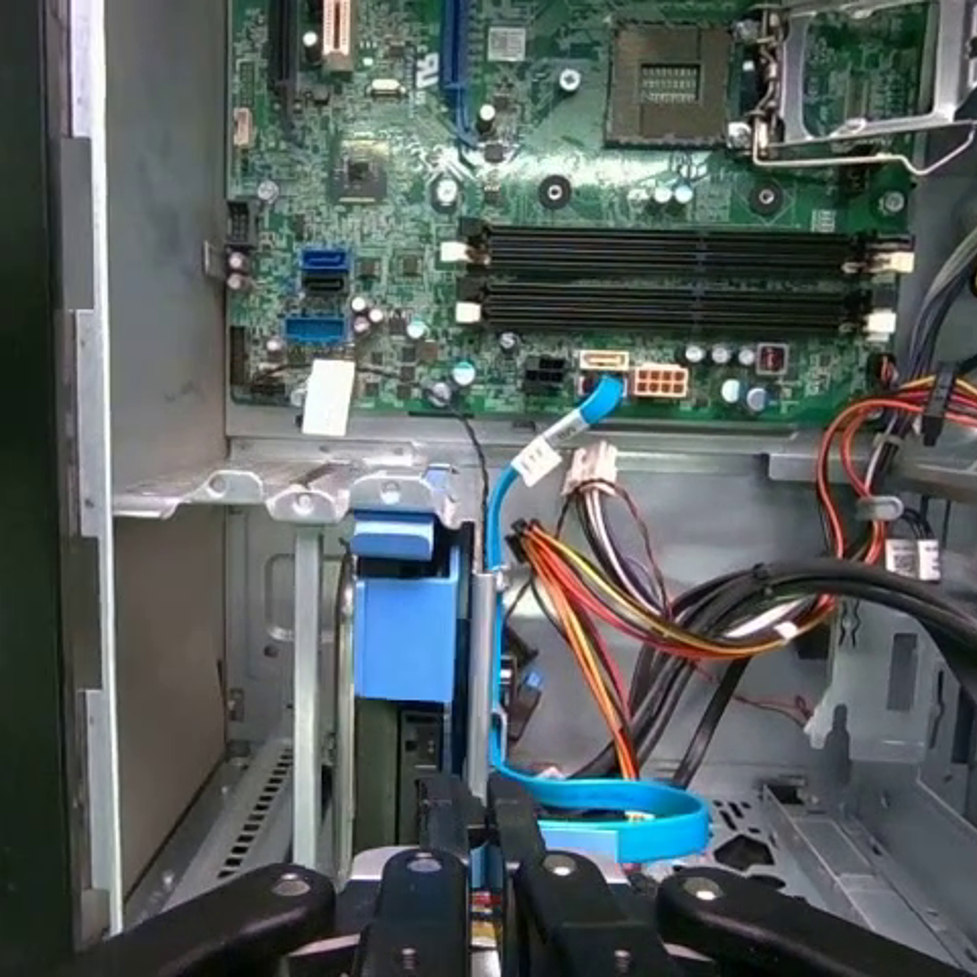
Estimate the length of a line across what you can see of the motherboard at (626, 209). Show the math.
Actual size ≈ 24.1 cm
Opposite edges: (229, 204), (907, 214)
Size in pixels = √((907 − 229)² + (214 − 204)²) = 678 px
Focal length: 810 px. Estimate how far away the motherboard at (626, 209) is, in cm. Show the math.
Distance = focal length × actual size / size in pixels = 810 × 24.1 / 678 = 28.8 cm
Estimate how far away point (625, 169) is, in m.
0.286
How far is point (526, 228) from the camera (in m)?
0.285
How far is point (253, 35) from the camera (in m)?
0.289
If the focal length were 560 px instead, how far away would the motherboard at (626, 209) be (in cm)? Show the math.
Distance = focal length × actual size / size in pixels = 560 × 24.1 / 678 = 19.9 cm
